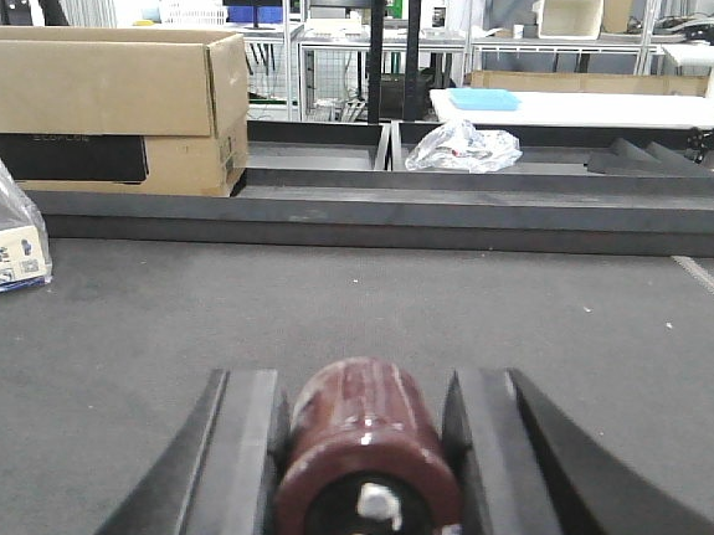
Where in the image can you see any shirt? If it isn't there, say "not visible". not visible
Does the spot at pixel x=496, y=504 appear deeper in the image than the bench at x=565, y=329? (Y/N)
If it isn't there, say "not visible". N
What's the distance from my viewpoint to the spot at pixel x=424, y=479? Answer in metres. 0.089 meters
